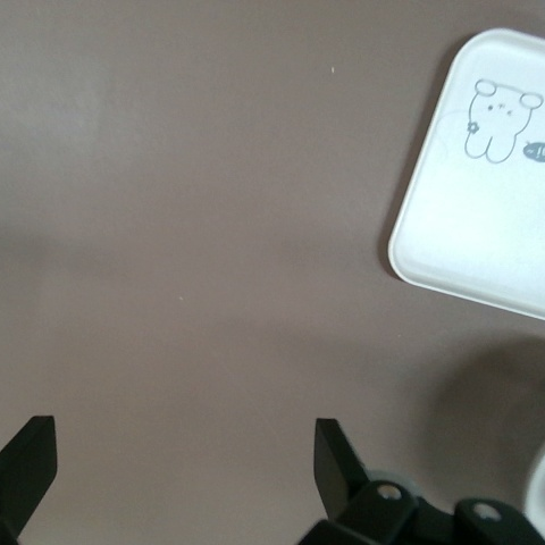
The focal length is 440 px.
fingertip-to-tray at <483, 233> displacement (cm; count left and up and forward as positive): (-25.5, 8.2, 24.0)
